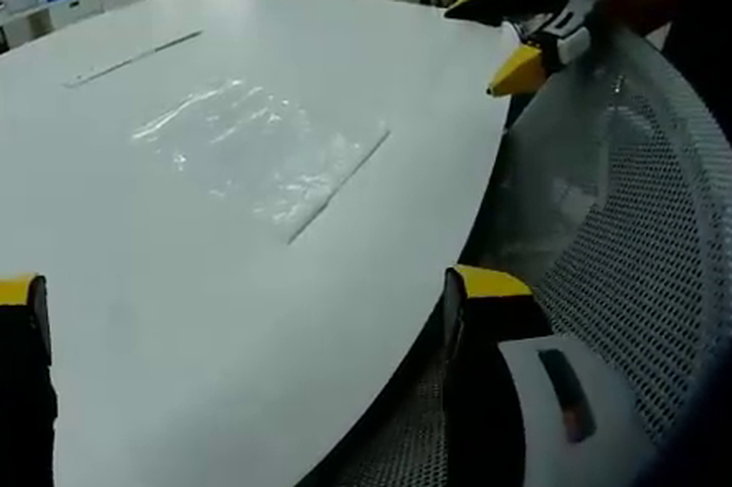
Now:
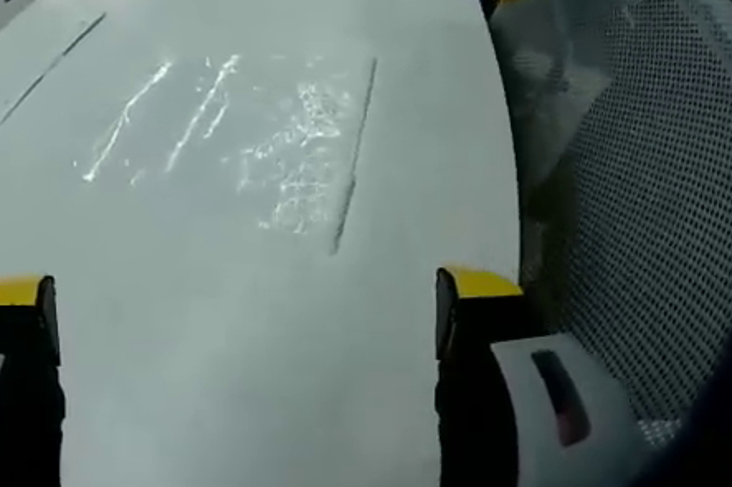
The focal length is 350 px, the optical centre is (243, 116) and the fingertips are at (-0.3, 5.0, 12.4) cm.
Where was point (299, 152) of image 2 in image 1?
[297, 174]
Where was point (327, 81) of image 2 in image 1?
[344, 135]
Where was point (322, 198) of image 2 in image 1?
[297, 208]
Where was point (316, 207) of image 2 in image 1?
[289, 212]
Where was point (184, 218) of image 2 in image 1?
[190, 192]
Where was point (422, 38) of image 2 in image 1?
[437, 125]
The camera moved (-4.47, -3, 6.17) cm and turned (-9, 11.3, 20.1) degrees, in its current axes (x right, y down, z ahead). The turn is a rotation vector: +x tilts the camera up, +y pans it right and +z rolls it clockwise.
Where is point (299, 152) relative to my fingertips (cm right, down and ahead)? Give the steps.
In image 1: (297, 174)
Lens distortion: small
With the camera's turn undone = (297, 174) rotated by (9, -11.3, -20.1) degrees = (235, 109)
Parallax in x = 235 − 299 = -64 px
Pixels from centre = 235 − 243 = -8 px
Depth = (focal length × move right − pixels from centre × move ahead) ÷ parallax = (350 × (-4.47) − (-8) × 6.17) ÷ (-64) = (-1564.5 − (-49.36)) ÷ (-64) = -1515.14 ÷ (-64) = 23.7 cm
Right of the camera = (x − centre x) × depth ÷ focal length = (299 − 243) × 23.7 ÷ 350 = 3.8 cm
Down from the camera = (y − centre y) × depth ÷ focal length = (152 − 116) × 23.7 ÷ 350 = 2.4 cm
From the fingertips = (right, down, depth) − fingertips = (3.8, 2.4, 23.7) − (-0.3, 5.0, 12.4) = (4.1, -2.6, 11.3) cm
Between the fingers? no
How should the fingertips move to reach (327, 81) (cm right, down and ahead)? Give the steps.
In image 1: (344, 135)
Lens distortion: small
With the camera's turn undone = (344, 135) rotated by (9, -11.3, -20.1) degrees = (265, 58)
Parallax in x = 265 − 327 = -62 px
Pixels from centre = 265 − 243 = 22 px
Depth = (focal length × move right − pixels from centre × move ahead) ÷ parallax = (350 × (-4.47) − 22 × 6.17) ÷ (-62) = (-1564.5 − 135.74) ÷ (-62) = -1700.24 ÷ (-62) = 27.4 cm
Right of the camera ≈ 6.8 cm
Down from the camera ≈ -2.8 cm
From the fingertips = (right, down, depth) − fingertips = (6.8, -2.8, 27.4) − (-0.3, 5.0, 12.4) = (7.1, -7.8, 15.0) cm
Between the fingers? no
